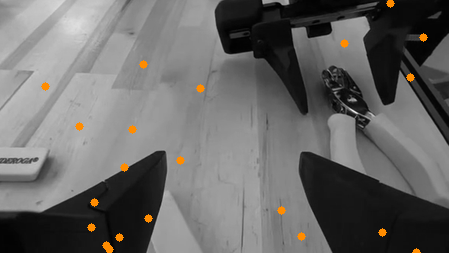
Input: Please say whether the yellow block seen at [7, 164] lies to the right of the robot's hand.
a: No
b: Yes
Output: a
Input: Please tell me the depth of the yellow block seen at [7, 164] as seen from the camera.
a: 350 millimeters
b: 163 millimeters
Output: b
